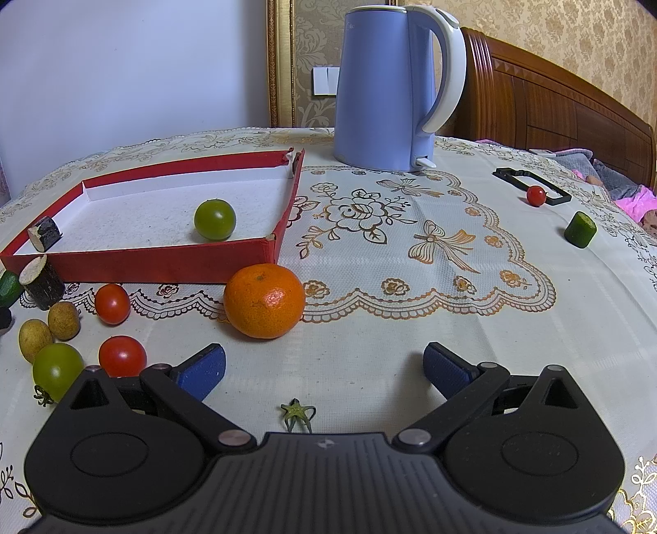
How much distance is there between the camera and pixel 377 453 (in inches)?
2.02

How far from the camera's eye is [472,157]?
0.476 meters

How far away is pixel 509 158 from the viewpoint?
499 mm

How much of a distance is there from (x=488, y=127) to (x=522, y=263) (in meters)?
0.866

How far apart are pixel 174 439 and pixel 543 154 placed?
4.072 feet

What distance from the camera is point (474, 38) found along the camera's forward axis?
0.707m

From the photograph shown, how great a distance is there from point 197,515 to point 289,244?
0.710 feet

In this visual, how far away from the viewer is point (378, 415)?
0.128 m

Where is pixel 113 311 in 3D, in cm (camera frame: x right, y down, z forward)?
(-13.3, 2.4, 16.0)

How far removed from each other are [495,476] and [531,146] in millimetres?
1248

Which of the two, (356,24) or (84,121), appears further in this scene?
(84,121)

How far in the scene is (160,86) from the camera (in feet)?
2.450

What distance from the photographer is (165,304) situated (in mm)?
185

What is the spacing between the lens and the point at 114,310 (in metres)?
0.161

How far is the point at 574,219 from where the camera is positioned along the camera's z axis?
0.813 ft

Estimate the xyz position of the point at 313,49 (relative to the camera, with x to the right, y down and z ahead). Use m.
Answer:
(-0.031, -0.639, 0.708)

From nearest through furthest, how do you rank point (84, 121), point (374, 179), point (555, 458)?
point (555, 458)
point (374, 179)
point (84, 121)

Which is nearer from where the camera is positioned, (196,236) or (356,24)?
(196,236)

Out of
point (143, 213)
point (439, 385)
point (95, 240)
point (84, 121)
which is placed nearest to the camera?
point (439, 385)

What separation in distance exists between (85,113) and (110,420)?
1.182m

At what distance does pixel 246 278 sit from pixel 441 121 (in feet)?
1.007

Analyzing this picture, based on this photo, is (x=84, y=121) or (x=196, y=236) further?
(x=84, y=121)

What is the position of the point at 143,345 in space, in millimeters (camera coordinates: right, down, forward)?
(-108, 43, 157)
